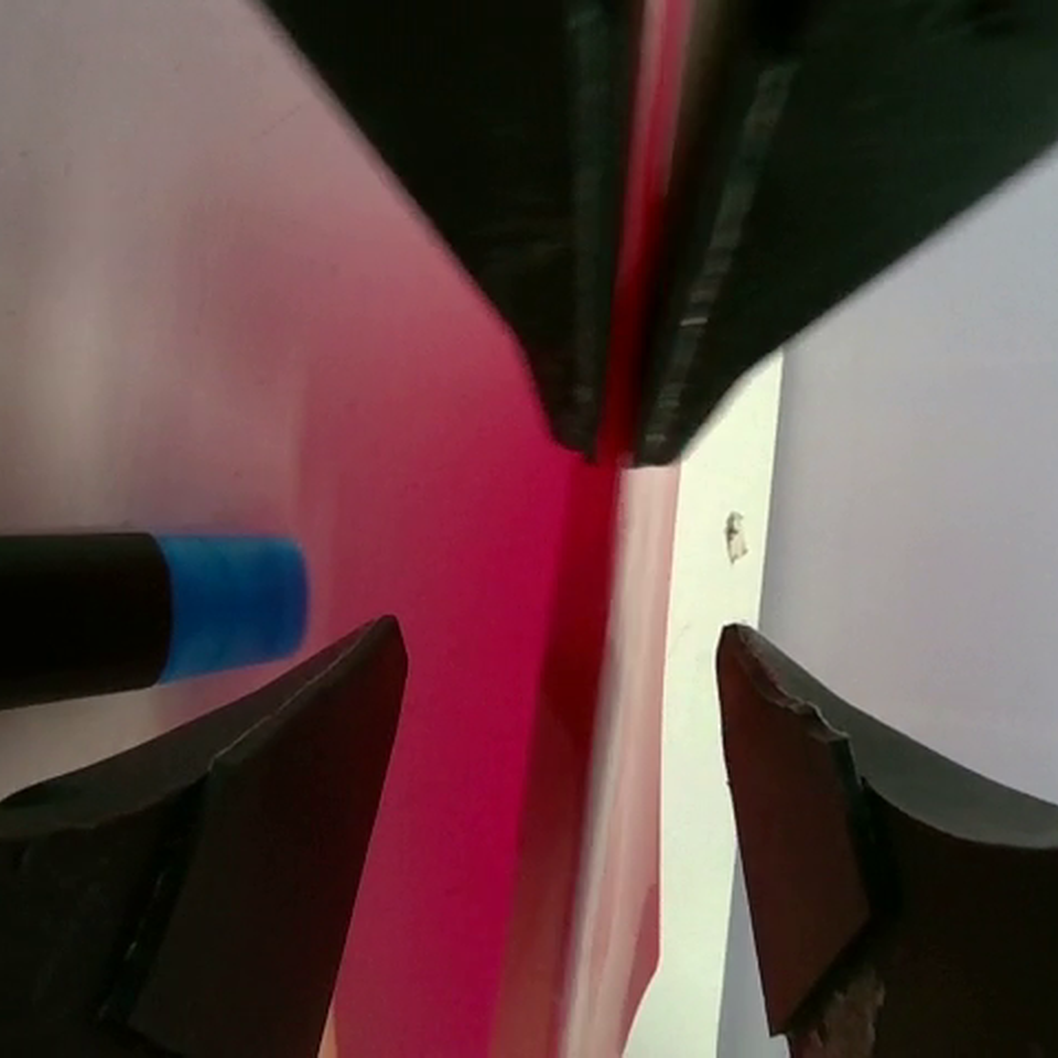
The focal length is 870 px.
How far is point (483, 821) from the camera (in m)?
0.259
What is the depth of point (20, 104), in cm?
13.6
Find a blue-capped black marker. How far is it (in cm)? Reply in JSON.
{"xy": [3, 622], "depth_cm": 12.6}
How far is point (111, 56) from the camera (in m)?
0.148
